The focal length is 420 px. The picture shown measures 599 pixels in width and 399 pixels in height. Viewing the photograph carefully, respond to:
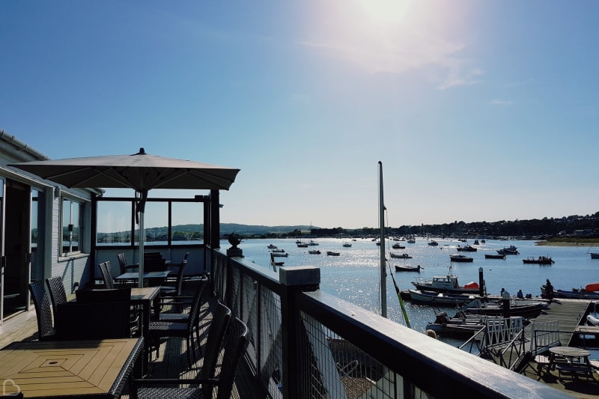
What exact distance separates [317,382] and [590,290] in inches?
1771

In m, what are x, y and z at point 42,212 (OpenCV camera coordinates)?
(-4.71, 0.25, 7.67)

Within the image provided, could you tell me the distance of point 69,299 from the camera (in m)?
8.17

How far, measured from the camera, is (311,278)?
7.45 ft

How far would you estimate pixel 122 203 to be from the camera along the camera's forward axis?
34.9 feet

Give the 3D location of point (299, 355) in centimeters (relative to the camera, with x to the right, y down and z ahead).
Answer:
(0, 83, 221)

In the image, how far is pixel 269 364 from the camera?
3119mm

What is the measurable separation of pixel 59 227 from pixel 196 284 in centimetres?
318

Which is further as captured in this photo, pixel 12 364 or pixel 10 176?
pixel 10 176

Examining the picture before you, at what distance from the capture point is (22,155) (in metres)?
6.32

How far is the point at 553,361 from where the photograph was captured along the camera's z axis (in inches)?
649

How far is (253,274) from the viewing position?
3.63 m

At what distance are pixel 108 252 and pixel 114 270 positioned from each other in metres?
0.54

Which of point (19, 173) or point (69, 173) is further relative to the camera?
point (19, 173)

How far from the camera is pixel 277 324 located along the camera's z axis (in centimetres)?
287

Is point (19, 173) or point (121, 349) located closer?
point (121, 349)

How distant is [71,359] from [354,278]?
183 ft

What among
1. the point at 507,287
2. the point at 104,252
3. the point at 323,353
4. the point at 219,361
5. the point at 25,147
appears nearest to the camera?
the point at 323,353

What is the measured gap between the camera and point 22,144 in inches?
236

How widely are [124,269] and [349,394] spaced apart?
22.6 ft

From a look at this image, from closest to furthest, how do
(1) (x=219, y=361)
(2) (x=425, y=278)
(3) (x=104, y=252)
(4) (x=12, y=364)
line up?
(4) (x=12, y=364) → (1) (x=219, y=361) → (3) (x=104, y=252) → (2) (x=425, y=278)

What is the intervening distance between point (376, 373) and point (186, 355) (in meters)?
3.70

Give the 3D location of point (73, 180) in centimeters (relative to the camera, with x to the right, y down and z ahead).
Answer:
(-315, -26, 584)
